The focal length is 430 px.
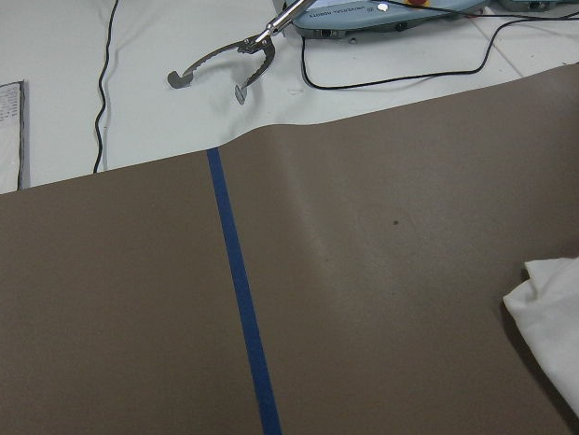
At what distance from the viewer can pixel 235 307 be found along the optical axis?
0.289m

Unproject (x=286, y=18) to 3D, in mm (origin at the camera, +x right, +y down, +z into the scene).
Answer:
(-4, -272, 593)

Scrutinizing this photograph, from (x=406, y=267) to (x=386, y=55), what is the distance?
0.402 m

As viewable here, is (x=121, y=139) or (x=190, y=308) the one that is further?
(x=121, y=139)

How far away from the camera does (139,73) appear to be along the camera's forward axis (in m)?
0.609

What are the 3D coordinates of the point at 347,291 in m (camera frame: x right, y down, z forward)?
(0.039, 0.050, 0.291)

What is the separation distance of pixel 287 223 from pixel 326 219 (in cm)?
2.9

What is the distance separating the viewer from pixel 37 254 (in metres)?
0.320

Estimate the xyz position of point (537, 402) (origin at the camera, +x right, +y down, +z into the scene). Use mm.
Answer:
(142, 106, 246)

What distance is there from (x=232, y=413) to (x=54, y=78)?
56.1 cm

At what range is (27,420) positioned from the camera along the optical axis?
0.836 feet

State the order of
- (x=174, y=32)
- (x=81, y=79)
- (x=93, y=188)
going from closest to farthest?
(x=93, y=188), (x=81, y=79), (x=174, y=32)

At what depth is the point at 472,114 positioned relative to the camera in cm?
38.0

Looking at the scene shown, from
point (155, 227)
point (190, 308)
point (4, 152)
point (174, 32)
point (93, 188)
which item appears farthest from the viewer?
point (174, 32)

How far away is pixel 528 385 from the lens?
0.252m

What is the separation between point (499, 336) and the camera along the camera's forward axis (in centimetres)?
27.0

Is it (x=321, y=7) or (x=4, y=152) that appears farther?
(x=321, y=7)

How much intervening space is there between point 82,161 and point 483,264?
0.450m

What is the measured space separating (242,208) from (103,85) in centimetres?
38.4

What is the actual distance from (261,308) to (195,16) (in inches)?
22.12

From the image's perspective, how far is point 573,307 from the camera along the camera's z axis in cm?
27.1

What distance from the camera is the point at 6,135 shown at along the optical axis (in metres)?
0.549

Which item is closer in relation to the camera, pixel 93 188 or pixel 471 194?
pixel 471 194
